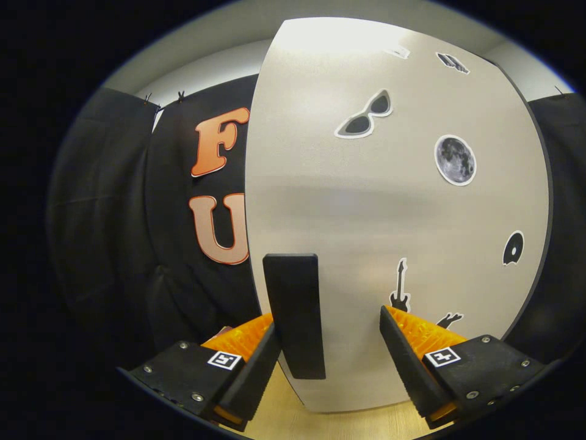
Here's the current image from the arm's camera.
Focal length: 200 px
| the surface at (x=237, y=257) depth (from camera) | 70.4 centimeters. |
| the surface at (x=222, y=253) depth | 72.4 centimeters. |
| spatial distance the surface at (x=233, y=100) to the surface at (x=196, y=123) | 20.7 centimeters. |
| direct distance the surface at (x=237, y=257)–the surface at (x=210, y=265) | 15.8 centimeters. |
